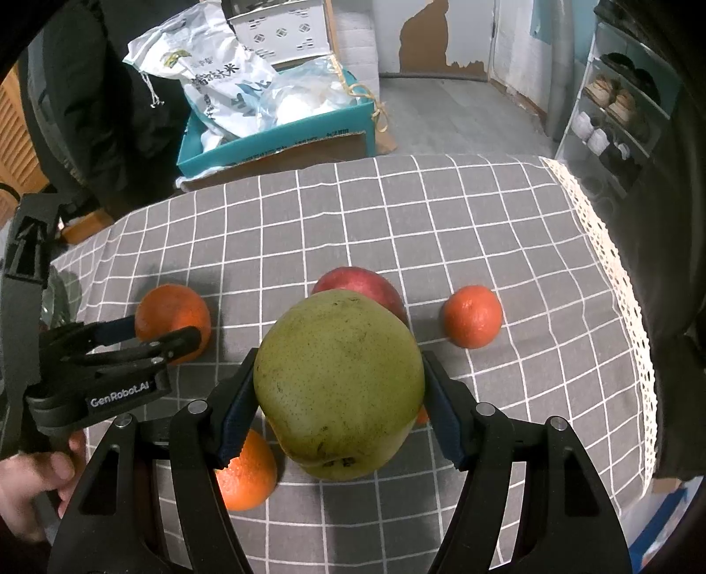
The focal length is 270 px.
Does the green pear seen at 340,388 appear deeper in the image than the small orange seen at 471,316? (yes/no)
no
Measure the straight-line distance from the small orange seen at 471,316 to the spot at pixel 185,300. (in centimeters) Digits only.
20
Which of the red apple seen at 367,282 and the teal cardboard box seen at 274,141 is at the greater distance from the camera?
teal cardboard box
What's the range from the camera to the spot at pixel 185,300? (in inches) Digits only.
7
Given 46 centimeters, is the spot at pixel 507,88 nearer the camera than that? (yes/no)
no
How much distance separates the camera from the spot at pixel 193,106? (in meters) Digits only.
0.37
